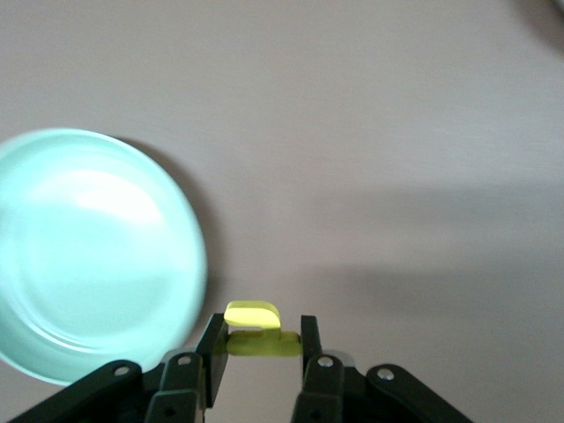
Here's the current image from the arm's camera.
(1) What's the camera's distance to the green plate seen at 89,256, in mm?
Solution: 281 mm
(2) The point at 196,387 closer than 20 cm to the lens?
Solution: yes
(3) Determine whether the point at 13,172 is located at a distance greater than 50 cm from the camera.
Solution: no
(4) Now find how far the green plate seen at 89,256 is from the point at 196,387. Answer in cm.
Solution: 22.7 cm
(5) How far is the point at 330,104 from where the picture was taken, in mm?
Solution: 267 mm
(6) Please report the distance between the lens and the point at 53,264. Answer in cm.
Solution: 28.3 cm
